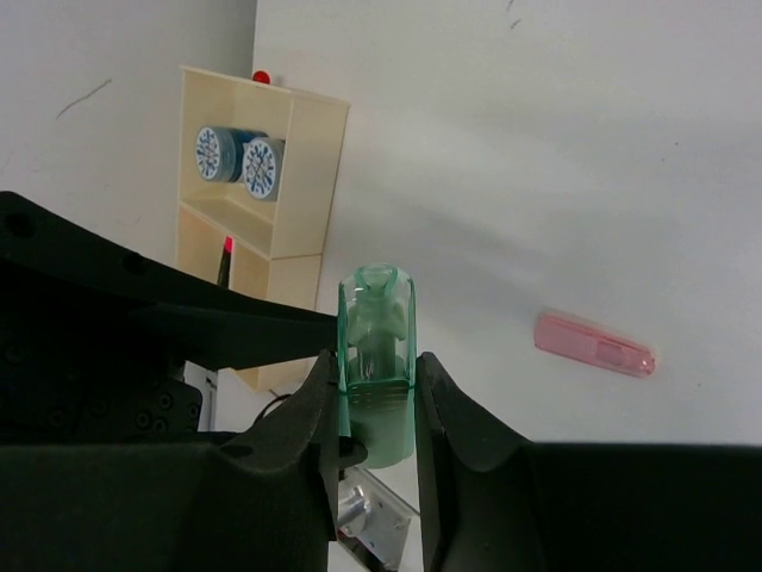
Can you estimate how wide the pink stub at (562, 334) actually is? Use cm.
2.7 cm
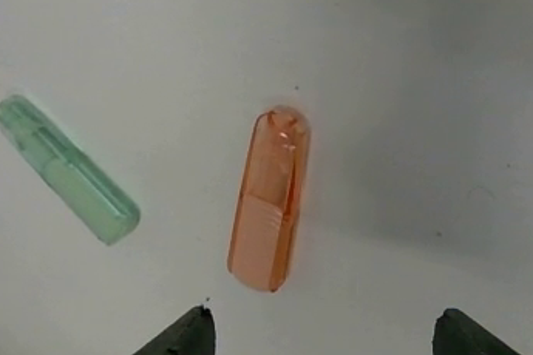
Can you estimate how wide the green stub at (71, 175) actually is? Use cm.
2.3 cm
